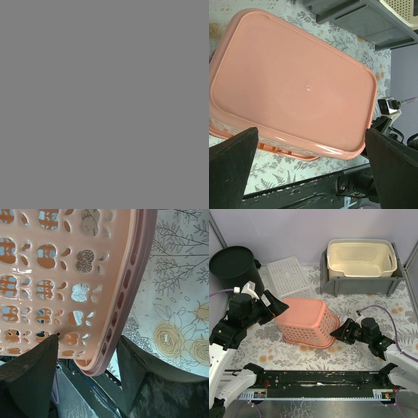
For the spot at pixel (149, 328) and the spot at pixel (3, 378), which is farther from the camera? The spot at pixel (149, 328).
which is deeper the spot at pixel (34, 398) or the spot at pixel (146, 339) The spot at pixel (146, 339).
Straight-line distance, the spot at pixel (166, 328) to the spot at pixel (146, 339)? 35mm.
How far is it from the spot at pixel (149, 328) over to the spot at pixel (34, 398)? 180mm.
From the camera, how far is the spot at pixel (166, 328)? 219mm.
